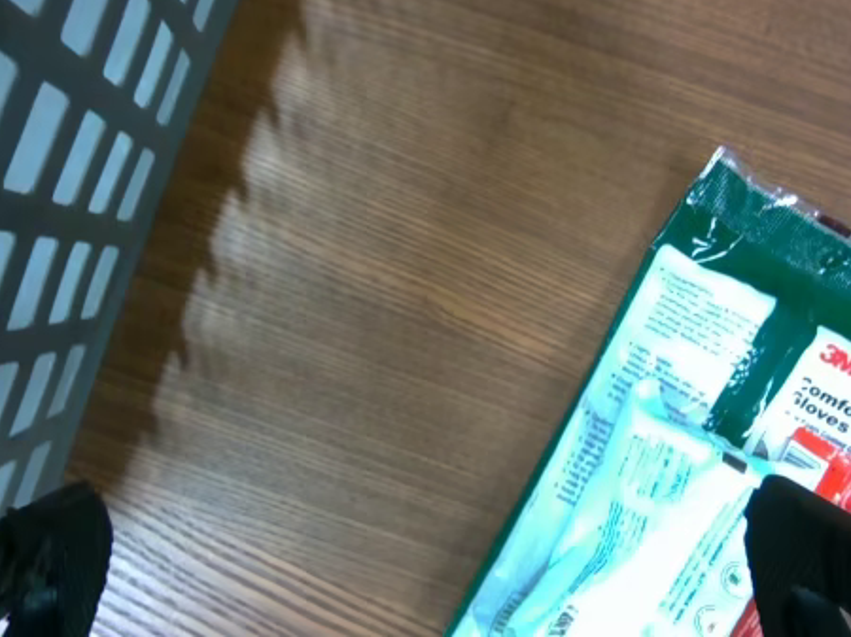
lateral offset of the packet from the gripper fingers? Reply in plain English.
Laterally, the packet lies away from the gripper tips by 149 millimeters right.
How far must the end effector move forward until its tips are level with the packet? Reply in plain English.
The approach-axis offset between the TCP and the packet is 147 millimeters.
